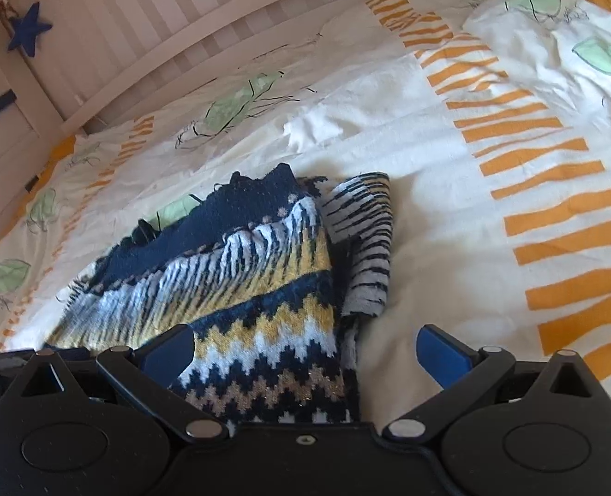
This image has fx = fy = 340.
Compared to the sweater located at (230, 279), how much farther from the lens is the surface at (416, 138)? Tell me briefly.
Just about 4.9 centimeters.
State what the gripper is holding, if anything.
Nothing; its jaws are open.
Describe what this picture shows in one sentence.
A patterned knit garment in navy, white and yellow lies on a bed with printed white bedding, with an open black gripper in the foreground.
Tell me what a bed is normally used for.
A bed is normally used for sleeping or resting.
Based on this photo, what's the distance between the surface at (538, 139) and the point located at (368, 242)? Answer in a sentence.
The distance is about 16.6 centimeters.
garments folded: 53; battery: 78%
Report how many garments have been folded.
53 garments
Given 17 centimeters, is the surface at (538, 139) nearer the camera than that? (Y/N)
N
